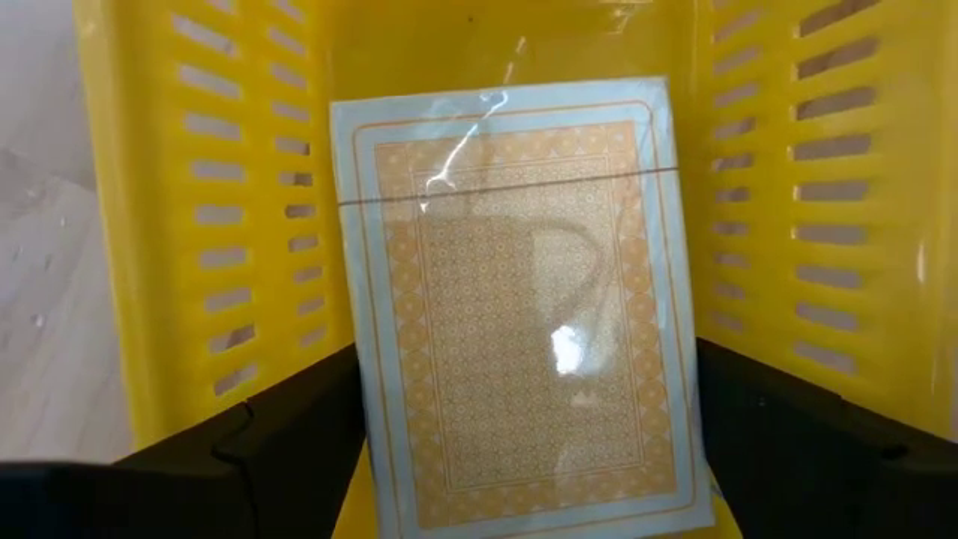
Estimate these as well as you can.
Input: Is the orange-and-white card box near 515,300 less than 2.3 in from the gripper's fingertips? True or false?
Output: true
